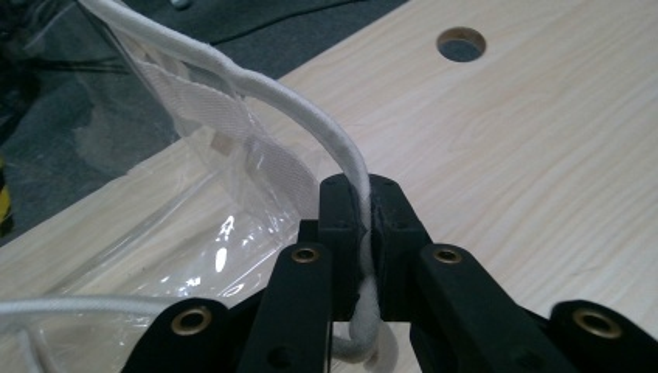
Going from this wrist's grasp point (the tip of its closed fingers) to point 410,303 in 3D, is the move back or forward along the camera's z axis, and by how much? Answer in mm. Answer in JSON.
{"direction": "back", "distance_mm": 32}

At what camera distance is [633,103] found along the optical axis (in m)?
0.297

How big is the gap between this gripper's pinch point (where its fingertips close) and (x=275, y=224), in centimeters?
18.2

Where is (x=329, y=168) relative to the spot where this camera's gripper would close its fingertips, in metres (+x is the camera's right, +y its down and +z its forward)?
(-0.009, -0.024, 0.189)

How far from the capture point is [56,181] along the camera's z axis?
3.620 feet

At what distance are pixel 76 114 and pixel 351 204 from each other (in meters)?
1.477

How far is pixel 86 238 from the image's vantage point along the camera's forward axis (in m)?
0.307

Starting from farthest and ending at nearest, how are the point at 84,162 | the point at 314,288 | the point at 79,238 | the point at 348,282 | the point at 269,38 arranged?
the point at 269,38, the point at 84,162, the point at 79,238, the point at 348,282, the point at 314,288

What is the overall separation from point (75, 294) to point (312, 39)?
1.137 meters

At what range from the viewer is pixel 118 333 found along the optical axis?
10.56 inches

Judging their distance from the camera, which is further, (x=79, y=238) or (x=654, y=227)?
(x=79, y=238)

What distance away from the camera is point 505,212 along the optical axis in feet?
0.891

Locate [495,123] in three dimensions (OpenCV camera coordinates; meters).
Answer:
(0.151, -0.057, 0.305)

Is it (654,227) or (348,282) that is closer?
(348,282)

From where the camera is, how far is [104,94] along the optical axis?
1238 mm

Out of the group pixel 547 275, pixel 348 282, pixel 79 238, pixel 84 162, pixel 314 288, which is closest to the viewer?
pixel 314 288

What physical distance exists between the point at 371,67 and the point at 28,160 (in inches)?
53.14

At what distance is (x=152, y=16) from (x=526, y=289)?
1.648m

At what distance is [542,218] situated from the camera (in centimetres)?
26.6

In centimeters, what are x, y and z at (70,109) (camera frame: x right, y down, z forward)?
(-95.1, -28.4, 122.9)

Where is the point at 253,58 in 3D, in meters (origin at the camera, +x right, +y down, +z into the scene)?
(-0.273, -0.466, 1.219)

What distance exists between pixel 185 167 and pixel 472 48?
315 millimetres

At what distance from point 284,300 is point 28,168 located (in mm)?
1485

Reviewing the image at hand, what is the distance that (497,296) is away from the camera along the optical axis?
6.1 centimetres

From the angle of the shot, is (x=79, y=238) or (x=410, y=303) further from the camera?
(x=79, y=238)

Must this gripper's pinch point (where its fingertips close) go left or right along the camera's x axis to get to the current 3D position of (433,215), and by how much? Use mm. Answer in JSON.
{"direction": "right", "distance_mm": 77}

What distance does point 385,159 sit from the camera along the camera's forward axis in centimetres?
30.4
